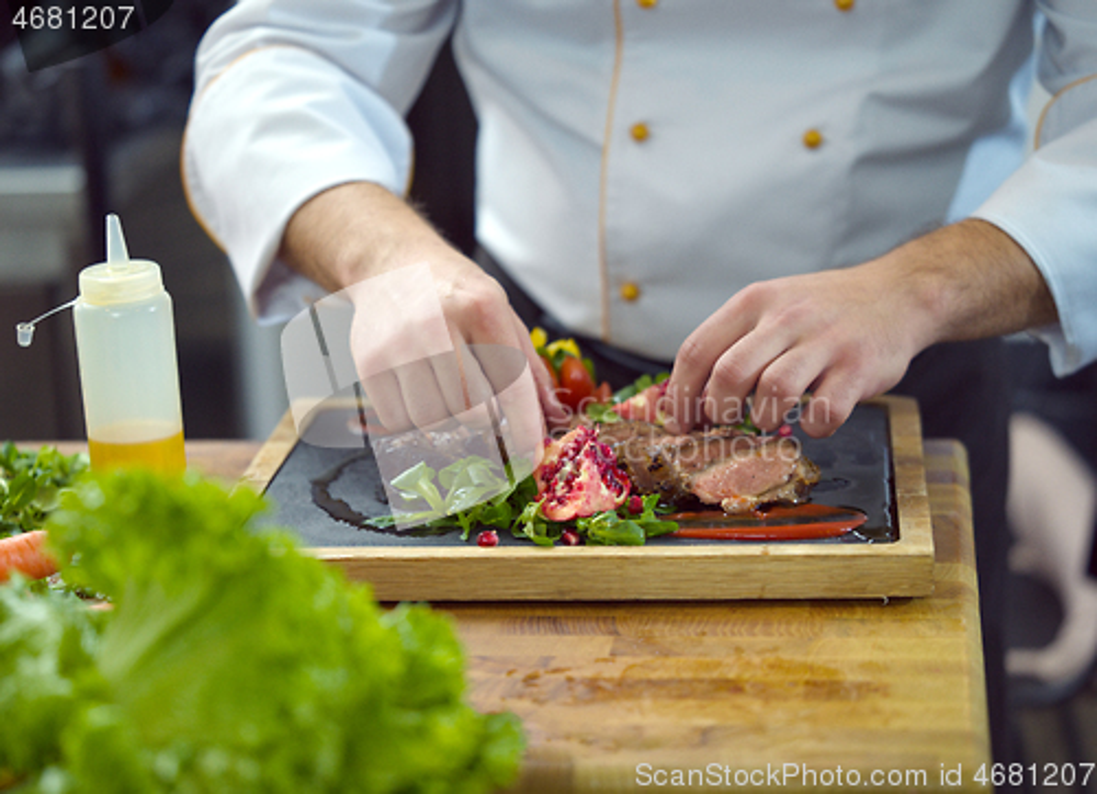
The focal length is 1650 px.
Edge to edge, how wide is the red pomegranate half @ (x=580, y=477), in inches?
My estimate is 2.1 inches.
From the red pomegranate half @ (x=580, y=477), how far is the steak slice @ (x=711, y=466), in inches?
~3.6 inches
Tell me the width of the plastic squeeze bottle @ (x=128, y=363) in the real world. I need it in inches.
2.1 inches
What would you say the width of the bottle cap @ (x=119, y=275) is, in inches?
That'd be about 2.0 inches.
Measure how far the black slate plate @ (x=358, y=490) and the plastic squeeze bottle @ (x=128, y=363) are from each other. I need it in inches.
Approximately 6.7 inches.
What's your best estimate of how long the steak slice @ (x=711, y=466) is, in inches?
I'd say 5.3 inches.
Which item takes up more length in the real world, the fresh herb garnish @ (x=510, y=507) or the black slate plate @ (x=358, y=490)?
the black slate plate
